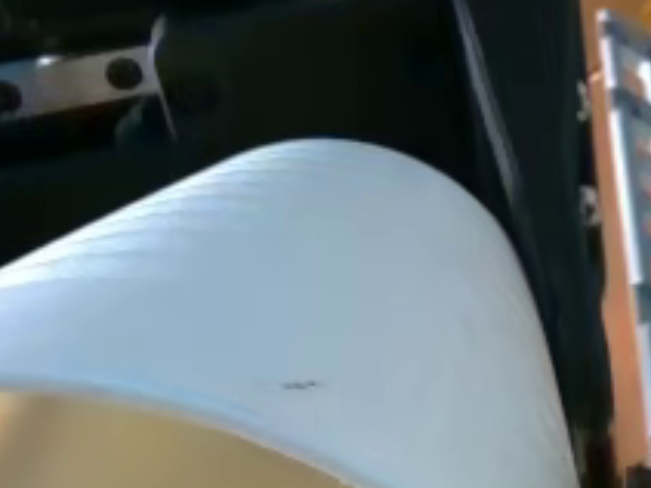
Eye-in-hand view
When pixel x=399, y=369 and pixel x=47, y=193 are compared by distance to the camera, the closer is pixel x=399, y=369.
The distance from the camera to pixel x=627, y=177 is 547 millimetres.
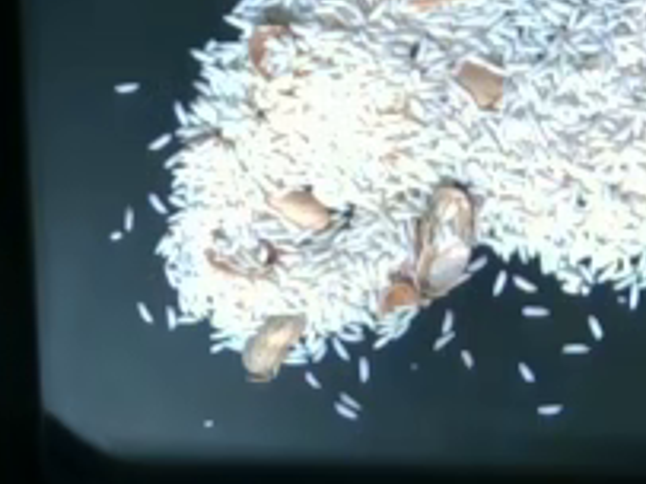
The distance from the camera to pixel x=237, y=189 is 275 millimetres.
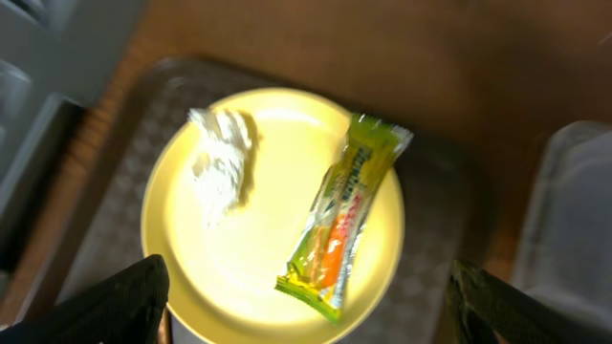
The distance from the camera to pixel x=400, y=313 is 216 millimetres.
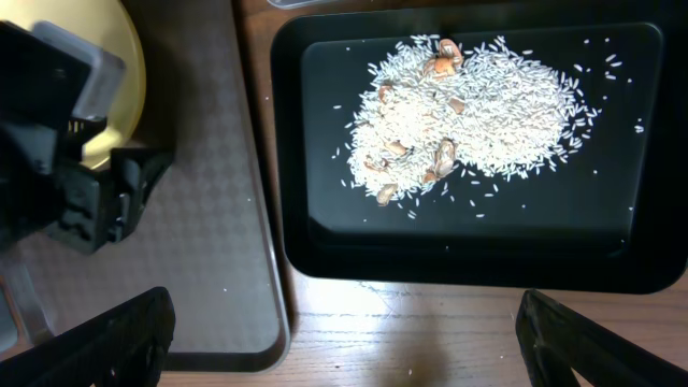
The distance from the camera to pixel x=16, y=257 is 365 millimetres.
